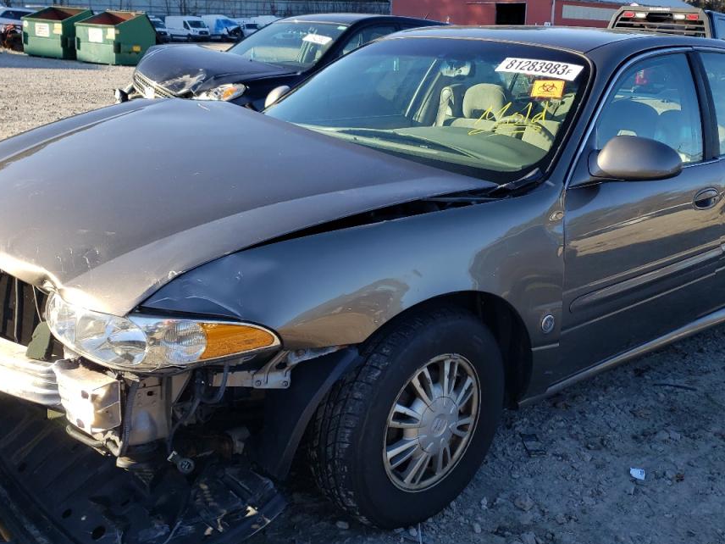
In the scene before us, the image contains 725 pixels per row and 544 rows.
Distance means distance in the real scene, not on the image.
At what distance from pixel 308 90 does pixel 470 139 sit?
1.04 metres

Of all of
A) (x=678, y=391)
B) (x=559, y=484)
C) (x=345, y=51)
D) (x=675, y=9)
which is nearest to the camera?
(x=559, y=484)

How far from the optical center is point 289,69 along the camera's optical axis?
843cm

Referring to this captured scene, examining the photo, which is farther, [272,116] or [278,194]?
[272,116]

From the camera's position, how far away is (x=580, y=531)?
2.85m

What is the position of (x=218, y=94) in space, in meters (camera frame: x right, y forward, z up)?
(-1.41, 7.76, 1.74)

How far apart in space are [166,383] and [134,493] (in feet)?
1.62

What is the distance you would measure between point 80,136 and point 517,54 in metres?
1.86

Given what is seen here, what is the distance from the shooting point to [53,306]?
2.19 meters

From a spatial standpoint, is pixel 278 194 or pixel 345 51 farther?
pixel 345 51

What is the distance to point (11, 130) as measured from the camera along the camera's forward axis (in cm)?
1034

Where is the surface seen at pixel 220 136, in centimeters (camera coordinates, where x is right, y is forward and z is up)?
(-56, 311, 53)

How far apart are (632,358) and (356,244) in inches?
68.7

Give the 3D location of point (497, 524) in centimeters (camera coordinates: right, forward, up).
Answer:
(49, 286, -91)

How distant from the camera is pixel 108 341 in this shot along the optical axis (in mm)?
2075

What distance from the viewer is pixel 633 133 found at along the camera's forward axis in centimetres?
328

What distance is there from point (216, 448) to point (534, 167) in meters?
1.53

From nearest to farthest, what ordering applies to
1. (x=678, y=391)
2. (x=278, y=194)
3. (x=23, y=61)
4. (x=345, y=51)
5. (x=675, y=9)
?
(x=278, y=194), (x=678, y=391), (x=345, y=51), (x=675, y=9), (x=23, y=61)

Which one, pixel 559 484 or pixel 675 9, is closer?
pixel 559 484

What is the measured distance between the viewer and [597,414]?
3708mm

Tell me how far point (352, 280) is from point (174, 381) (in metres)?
0.57

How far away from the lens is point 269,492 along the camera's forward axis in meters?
2.37

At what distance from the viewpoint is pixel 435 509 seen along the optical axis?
2777 millimetres
